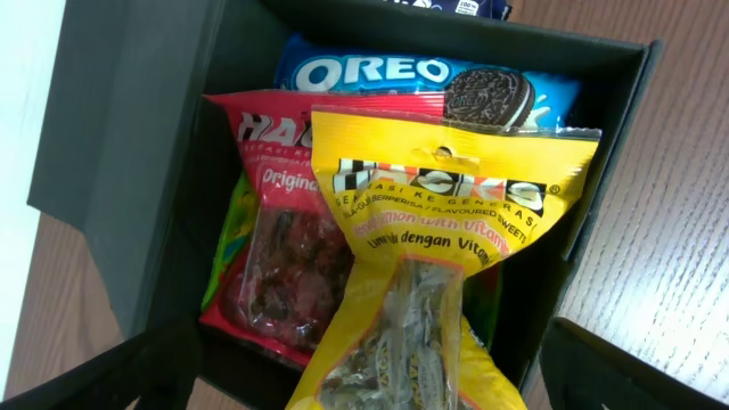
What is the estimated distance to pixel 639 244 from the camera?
0.628ft

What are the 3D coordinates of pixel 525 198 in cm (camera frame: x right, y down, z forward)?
(5.7, -0.3, 13.3)

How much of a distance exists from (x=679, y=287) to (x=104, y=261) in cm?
34.9

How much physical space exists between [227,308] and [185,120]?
10.5 cm

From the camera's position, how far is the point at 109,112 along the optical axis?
30.3 centimetres

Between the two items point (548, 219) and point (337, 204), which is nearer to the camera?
point (548, 219)

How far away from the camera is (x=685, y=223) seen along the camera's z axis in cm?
18.5

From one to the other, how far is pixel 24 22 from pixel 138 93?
0.559ft

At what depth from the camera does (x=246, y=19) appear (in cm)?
18.9

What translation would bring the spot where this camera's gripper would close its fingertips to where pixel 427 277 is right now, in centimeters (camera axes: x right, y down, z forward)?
(2.4, -0.7, 4.4)

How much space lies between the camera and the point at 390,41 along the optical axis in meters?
0.185

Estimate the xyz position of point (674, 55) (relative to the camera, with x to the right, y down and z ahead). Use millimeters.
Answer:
(156, -76, 185)

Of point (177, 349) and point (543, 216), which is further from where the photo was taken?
point (543, 216)

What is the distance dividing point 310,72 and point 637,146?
17.8 cm

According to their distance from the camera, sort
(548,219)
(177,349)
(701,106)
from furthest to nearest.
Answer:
(701,106) → (548,219) → (177,349)

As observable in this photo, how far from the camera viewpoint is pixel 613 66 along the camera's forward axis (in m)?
0.137

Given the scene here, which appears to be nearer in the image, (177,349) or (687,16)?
(177,349)

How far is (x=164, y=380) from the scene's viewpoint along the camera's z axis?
8.1cm

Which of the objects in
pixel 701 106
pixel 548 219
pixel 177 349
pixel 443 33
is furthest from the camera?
pixel 701 106

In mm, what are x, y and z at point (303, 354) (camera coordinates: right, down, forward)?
(-33, 77, 191)

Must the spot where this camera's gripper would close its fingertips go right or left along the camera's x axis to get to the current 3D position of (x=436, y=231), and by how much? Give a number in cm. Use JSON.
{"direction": "right", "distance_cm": 2.7}

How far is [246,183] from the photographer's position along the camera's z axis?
22.5cm

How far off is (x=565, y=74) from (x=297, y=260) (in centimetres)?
14.7

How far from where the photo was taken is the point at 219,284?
227 mm

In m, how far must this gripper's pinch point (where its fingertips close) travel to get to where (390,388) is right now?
0.052

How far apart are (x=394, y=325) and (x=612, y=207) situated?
140 mm

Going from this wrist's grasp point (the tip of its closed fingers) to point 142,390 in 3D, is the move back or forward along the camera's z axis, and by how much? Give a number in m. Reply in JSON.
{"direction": "back", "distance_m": 0.021}
